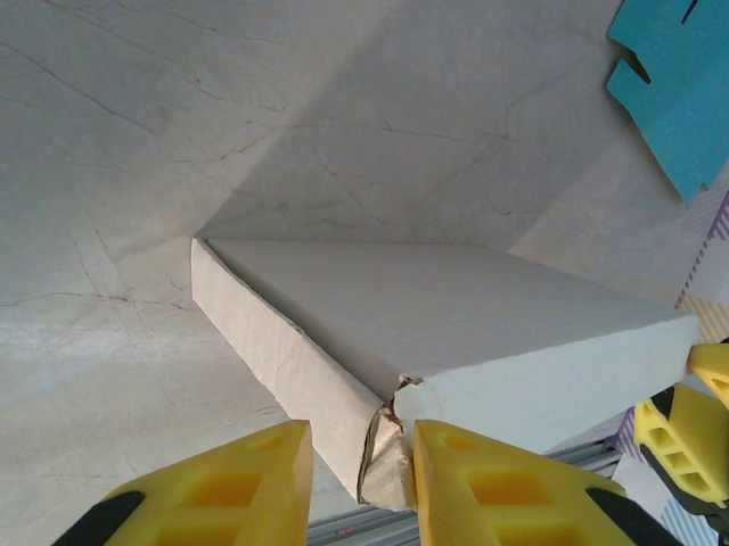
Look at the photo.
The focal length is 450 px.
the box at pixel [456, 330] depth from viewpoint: 13 centimeters
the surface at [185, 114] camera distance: 17 centimeters
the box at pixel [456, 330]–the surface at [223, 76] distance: 13 centimeters
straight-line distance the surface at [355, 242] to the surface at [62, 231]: 13 centimeters
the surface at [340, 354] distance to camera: 11 centimeters
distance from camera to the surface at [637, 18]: 31 centimeters
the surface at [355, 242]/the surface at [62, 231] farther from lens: the surface at [355, 242]
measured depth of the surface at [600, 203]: 39 centimeters
